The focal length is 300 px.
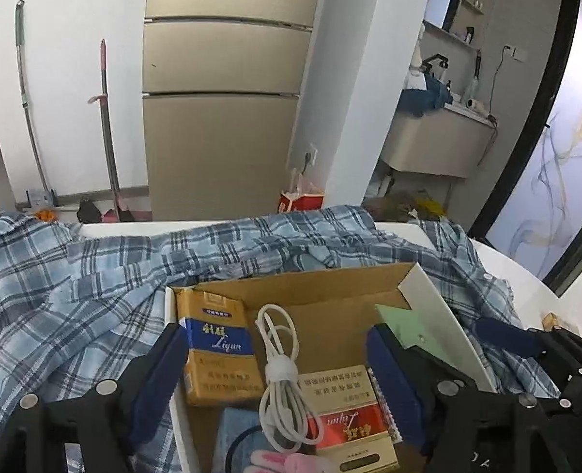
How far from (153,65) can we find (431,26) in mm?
1556

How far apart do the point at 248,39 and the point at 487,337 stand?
3.065ft

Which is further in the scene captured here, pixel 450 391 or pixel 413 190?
pixel 413 190

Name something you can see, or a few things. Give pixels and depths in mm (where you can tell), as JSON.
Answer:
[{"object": "beige refrigerator", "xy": [225, 67], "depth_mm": 802}, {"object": "white cable", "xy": [279, 377]}, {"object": "plaid shirt", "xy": [36, 309], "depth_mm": 188}]

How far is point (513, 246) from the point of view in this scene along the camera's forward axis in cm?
157.7

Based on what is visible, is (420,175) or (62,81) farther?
(420,175)

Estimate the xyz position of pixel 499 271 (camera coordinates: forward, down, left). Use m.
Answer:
(0.393, 0.052, -0.339)

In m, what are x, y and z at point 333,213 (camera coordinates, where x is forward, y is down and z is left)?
(0.401, -0.032, -0.058)

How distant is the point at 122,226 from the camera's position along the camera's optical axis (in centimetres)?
30.7

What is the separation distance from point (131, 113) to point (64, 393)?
54.99 inches

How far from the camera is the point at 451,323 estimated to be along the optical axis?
0.791 feet

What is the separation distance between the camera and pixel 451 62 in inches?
58.81

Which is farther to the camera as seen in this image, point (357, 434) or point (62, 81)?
point (62, 81)

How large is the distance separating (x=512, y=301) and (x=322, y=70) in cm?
130.9

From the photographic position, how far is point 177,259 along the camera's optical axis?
267 millimetres

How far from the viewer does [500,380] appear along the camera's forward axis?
0.745 feet

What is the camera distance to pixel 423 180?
2136 millimetres

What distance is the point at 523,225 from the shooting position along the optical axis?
1.493 metres
